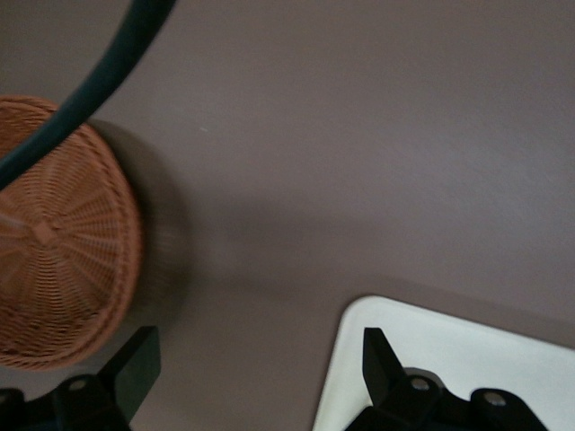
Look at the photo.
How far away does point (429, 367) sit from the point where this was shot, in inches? ~13.4 inches
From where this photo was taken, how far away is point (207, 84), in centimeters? ~36.5 centimeters
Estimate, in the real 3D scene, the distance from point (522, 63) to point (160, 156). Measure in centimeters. ~36.2 centimeters
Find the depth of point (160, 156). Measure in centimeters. ~38.2 centimeters
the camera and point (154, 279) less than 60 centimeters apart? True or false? true
